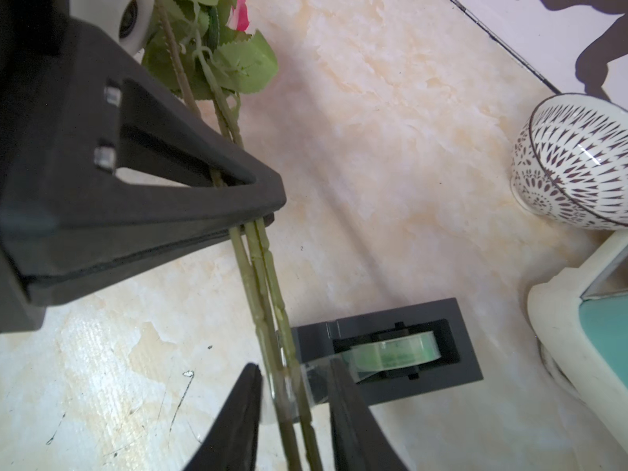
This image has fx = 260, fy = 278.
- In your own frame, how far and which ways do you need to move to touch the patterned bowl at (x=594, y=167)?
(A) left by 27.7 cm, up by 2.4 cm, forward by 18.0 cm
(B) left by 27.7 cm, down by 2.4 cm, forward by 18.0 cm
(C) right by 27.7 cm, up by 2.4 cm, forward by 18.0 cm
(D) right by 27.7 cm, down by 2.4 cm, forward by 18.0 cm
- (C) right by 27.7 cm, up by 2.4 cm, forward by 18.0 cm
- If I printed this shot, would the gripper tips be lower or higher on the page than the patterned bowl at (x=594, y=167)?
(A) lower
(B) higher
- (A) lower
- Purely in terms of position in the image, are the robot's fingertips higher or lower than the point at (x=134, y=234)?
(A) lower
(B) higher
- (A) lower
